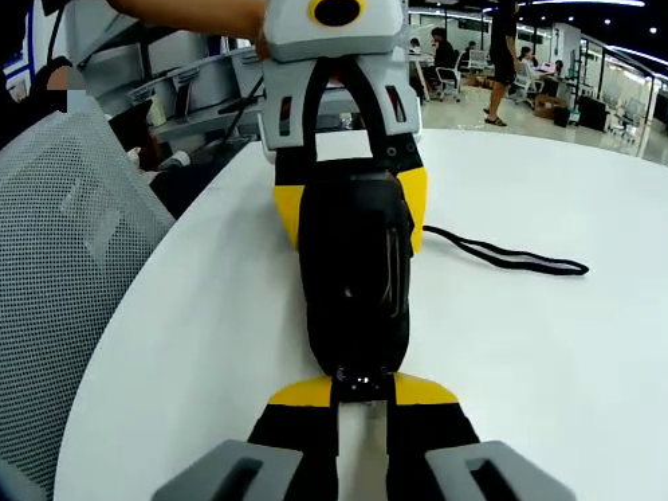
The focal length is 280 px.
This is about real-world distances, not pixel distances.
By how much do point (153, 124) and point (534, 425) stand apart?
1.565m

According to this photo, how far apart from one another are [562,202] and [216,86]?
1.329 metres

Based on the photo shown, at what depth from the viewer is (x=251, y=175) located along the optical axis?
1.129ft

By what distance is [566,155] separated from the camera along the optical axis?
32.2 centimetres

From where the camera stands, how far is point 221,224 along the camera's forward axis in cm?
26.2

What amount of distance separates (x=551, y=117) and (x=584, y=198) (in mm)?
4513

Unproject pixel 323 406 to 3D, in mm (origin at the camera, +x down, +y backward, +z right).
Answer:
(50, -81, -4)

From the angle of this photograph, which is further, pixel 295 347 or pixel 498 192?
pixel 498 192

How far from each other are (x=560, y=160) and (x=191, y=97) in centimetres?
141.7

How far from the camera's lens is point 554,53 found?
3282 mm

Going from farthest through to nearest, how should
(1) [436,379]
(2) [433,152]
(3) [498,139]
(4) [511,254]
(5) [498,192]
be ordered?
1. (3) [498,139]
2. (2) [433,152]
3. (5) [498,192]
4. (4) [511,254]
5. (1) [436,379]

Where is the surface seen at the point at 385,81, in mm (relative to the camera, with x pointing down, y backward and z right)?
(-97, -141, 28)

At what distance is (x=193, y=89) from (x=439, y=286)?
4.548 ft

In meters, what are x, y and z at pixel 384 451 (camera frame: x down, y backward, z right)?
(0.091, -0.103, 0.020)

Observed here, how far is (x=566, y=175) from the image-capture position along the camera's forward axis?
0.884 feet

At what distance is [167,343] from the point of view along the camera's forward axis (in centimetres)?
16.1

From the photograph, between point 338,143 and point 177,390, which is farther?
point 338,143

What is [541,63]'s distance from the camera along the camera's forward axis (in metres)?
3.156

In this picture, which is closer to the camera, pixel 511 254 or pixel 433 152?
pixel 511 254

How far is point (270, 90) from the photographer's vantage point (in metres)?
0.142

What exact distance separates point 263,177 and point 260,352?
9.28 inches

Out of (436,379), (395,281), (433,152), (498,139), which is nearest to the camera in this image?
(395,281)

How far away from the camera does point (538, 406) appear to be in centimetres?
9.9
